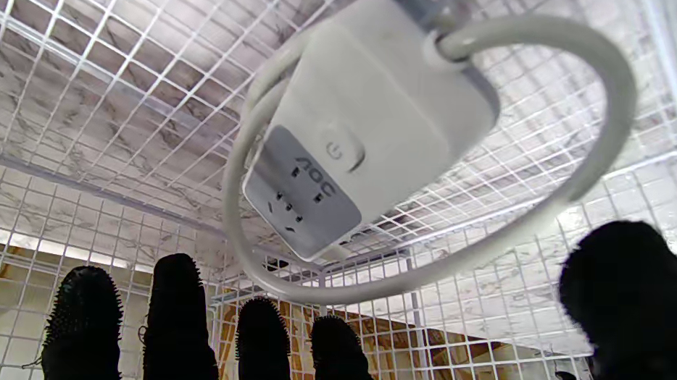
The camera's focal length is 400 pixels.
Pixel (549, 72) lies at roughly 7.9 inches from the camera.
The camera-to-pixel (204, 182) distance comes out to 10.4 inches.
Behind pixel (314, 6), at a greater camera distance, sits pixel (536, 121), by 2.8 inches.
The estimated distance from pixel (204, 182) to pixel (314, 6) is 5.9 inches.
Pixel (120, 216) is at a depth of 12.0 inches.
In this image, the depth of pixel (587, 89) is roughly 8.3 inches.
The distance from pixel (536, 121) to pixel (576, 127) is 0.9 inches.
